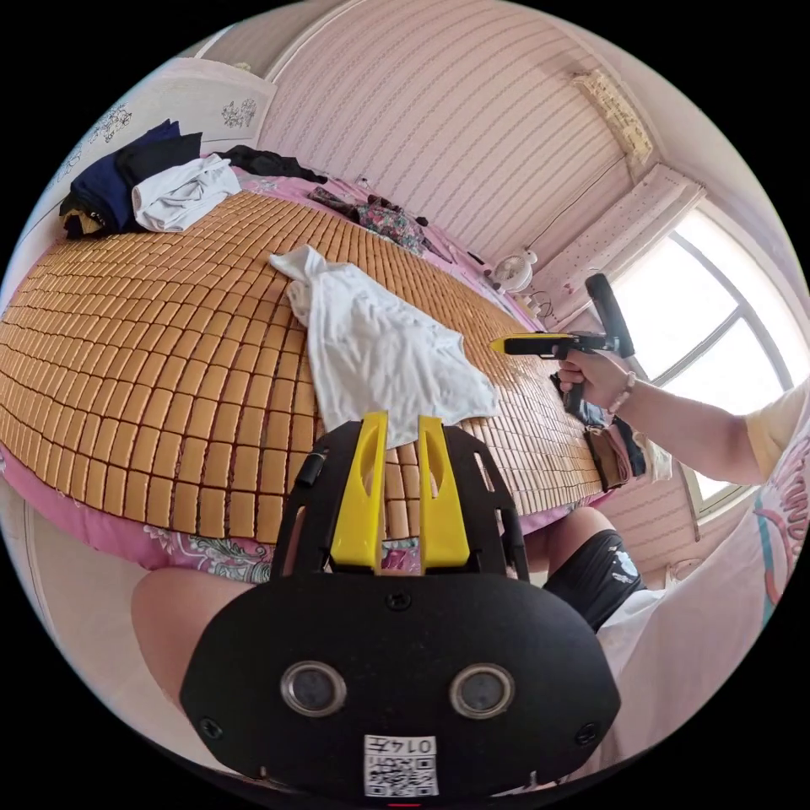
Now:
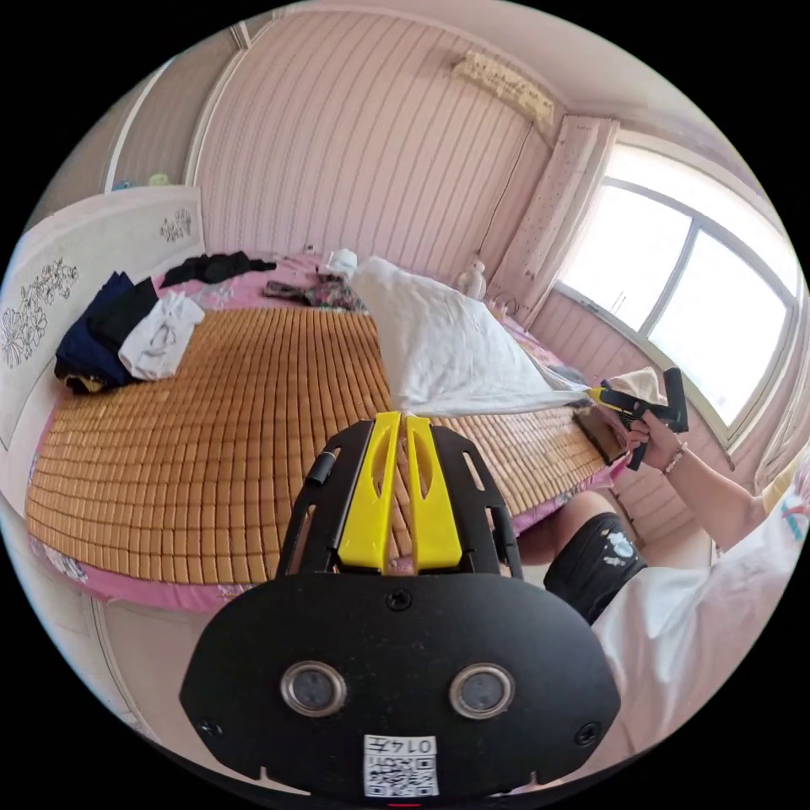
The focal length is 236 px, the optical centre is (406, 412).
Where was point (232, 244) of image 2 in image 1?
[287, 149]
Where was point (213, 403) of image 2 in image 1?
[219, 269]
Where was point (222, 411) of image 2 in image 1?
[227, 279]
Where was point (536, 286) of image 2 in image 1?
[572, 300]
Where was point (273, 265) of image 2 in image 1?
[324, 179]
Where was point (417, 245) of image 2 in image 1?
[471, 217]
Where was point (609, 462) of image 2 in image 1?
[606, 488]
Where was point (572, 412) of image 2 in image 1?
[584, 428]
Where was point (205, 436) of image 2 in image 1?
[194, 299]
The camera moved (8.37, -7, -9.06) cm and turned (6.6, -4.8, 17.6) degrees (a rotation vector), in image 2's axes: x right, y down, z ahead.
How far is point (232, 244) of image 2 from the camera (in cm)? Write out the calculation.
Match in image 1: (287, 149)
Lens distortion: too large to triangulate
Estimated depth ≈ 107.4 cm
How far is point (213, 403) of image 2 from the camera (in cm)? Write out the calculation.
Match in image 1: (219, 269)
Lens distortion: too large to triangulate
Estimated depth ≈ 36.2 cm
